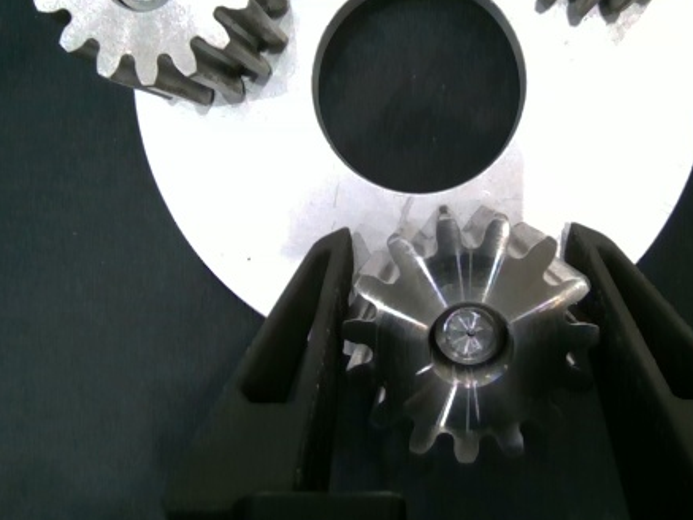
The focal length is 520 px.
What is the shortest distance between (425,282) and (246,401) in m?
0.038

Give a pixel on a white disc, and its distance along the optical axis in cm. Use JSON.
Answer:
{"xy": [246, 205], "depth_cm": 13.1}

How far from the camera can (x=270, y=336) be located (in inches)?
3.52

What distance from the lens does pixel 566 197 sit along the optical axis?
0.117 meters

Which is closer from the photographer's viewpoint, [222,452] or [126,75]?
[222,452]

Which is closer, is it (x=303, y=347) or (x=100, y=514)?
(x=303, y=347)

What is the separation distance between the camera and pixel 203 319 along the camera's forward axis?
0.475 ft

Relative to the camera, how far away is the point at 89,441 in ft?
0.514

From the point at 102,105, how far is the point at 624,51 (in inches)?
5.05

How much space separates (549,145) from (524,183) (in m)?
0.011

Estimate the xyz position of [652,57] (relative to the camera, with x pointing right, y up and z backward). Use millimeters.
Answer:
(70, 47, -111)

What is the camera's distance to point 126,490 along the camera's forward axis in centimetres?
15.8

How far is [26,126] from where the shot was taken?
0.471ft

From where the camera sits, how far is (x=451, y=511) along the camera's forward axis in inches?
5.62

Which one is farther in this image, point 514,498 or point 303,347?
point 514,498

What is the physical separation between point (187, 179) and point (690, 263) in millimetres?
128

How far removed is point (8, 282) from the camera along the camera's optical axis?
15.2 centimetres

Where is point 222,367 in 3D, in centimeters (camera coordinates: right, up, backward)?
(-3.3, -3.0, -14.6)

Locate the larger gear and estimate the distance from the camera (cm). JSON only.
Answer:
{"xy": [468, 340], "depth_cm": 9.3}
